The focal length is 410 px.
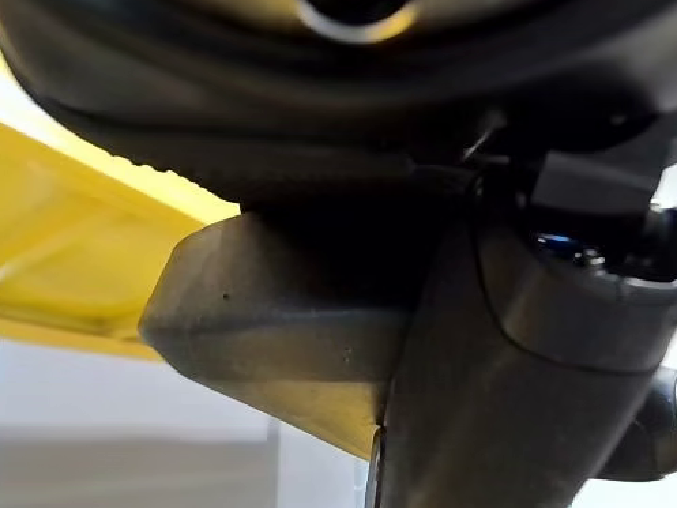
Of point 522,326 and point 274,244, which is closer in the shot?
point 522,326

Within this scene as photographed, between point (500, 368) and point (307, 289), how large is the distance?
0.132 feet

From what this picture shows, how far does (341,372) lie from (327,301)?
0.051 feet

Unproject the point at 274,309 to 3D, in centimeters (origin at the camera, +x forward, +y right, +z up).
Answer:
(8.4, -1.3, -1.2)

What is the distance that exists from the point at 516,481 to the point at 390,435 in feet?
0.080

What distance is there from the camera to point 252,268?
9.4 cm

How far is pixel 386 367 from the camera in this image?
7.7 cm

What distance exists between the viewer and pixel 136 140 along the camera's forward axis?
0.068 meters

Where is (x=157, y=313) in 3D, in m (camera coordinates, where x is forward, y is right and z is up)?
(0.116, -0.049, -0.017)

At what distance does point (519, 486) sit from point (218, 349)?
0.067m

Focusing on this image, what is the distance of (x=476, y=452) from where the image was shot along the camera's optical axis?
2.47 inches

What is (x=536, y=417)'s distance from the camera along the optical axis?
5.7 cm

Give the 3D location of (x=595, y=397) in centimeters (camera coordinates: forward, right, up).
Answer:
(5.4, 3.6, -2.0)

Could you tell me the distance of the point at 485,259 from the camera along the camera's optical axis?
0.190 ft

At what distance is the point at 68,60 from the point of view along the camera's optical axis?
5.6 centimetres

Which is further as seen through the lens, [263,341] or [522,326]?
[263,341]

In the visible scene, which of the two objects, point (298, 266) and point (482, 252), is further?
point (298, 266)

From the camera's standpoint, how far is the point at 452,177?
69 millimetres

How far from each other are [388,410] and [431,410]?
0.047 feet

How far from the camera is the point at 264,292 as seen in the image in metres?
0.088
